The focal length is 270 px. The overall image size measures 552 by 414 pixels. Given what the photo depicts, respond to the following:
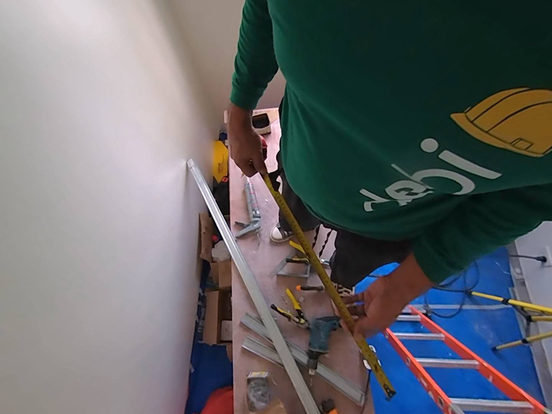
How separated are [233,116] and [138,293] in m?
1.511

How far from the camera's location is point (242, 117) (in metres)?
0.555

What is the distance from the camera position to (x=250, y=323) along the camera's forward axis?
4.172 ft

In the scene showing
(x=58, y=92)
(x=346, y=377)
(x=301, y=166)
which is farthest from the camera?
(x=346, y=377)

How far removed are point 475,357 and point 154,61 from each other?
2059mm

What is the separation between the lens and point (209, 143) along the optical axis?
2141 millimetres

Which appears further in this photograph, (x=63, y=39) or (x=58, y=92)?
(x=58, y=92)

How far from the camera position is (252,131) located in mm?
573

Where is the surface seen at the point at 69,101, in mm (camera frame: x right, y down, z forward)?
(-788, -403, 1024)

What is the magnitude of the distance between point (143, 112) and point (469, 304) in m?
2.428

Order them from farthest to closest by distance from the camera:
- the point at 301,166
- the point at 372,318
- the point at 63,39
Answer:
the point at 63,39 → the point at 372,318 → the point at 301,166

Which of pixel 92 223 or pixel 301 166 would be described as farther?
pixel 92 223

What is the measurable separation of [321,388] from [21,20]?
1583mm

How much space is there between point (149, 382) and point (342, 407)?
3.908 ft

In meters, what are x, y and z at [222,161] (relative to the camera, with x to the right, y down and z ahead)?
(-0.438, -0.369, 2.202)

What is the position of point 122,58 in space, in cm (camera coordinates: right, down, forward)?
(-64.9, -62.9, 113.8)

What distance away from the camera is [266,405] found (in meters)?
1.093

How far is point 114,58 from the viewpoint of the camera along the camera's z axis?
1.099 meters

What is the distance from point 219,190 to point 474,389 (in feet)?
5.849

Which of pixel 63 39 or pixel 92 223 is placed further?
pixel 92 223

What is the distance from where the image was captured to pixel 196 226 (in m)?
1.893

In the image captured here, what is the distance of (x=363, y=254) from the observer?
0.672 metres

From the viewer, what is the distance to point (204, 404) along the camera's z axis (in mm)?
1650
